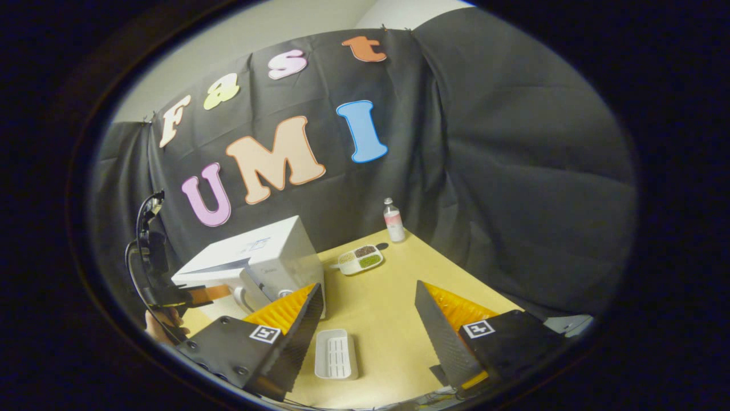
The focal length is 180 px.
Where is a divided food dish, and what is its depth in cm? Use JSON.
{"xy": [359, 260], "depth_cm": 64.2}
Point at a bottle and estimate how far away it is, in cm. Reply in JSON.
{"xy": [393, 220], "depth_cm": 66.4}
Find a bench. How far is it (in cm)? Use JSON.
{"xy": [393, 297], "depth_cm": 42.7}
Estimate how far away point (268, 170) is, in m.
0.655
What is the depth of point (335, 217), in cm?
78.2
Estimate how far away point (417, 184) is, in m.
0.826
